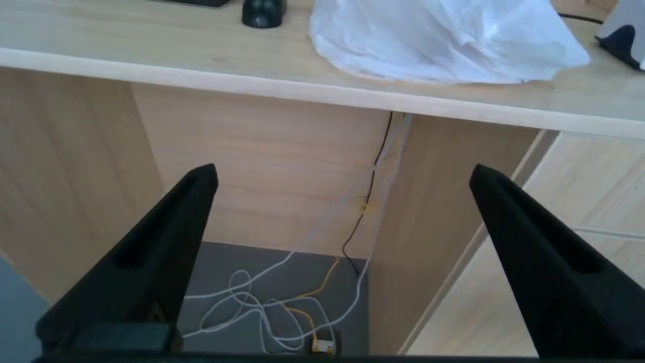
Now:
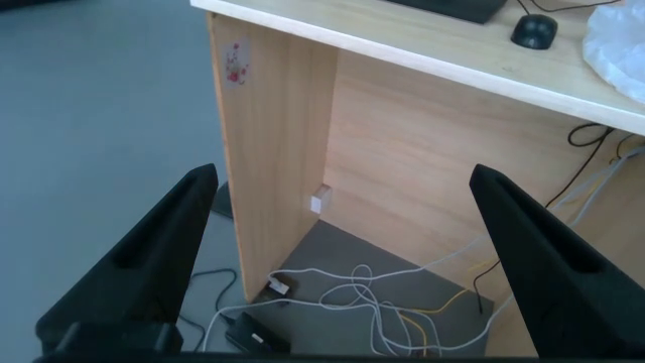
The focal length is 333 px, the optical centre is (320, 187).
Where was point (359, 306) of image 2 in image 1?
[243, 315]
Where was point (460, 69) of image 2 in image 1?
[154, 70]
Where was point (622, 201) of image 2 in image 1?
[418, 147]
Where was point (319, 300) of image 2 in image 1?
[200, 327]
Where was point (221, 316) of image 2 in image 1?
out of view
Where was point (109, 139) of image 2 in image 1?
out of view
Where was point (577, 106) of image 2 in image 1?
[286, 86]
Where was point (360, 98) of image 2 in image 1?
[166, 104]
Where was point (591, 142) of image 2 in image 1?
hidden
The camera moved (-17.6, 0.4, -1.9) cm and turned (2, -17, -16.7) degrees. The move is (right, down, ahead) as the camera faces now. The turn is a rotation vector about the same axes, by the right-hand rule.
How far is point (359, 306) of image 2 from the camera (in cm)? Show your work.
Same point in image 1: (243, 315)
Lens distortion: small
With the camera's turn undone = (243, 315) rotated by (-2, 17, 16.7) degrees = (307, 310)
Parallax in x = 307 - 359 = -52 px
Pixels from centre = 307 - 320 = -13 px
Depth = (focal length × move right - pixels from centre × move ahead) / parallax = (333 × (-17.6) - (-13) × (-1.9)) / (-52) = (-5860.8 - 24.7) / (-52) = -5885.5 / (-52) = 113.2 cm
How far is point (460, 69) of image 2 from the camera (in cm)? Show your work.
Same point in image 1: (154, 70)
Lens distortion: small
With the camera's turn undone = (154, 70) rotated by (-2, 17, 16.7) degrees = (298, 66)
Parallax in x = 298 - 460 = -162 px
Pixels from centre = 298 - 320 = -22 px
Depth = (focal length × move right - pixels from centre × move ahead) / parallax = (333 × (-17.6) - (-22) × (-1.9)) / (-162) = (-5860.8 - 41.8) / (-162) = -5902.6 / (-162) = 36.4 cm
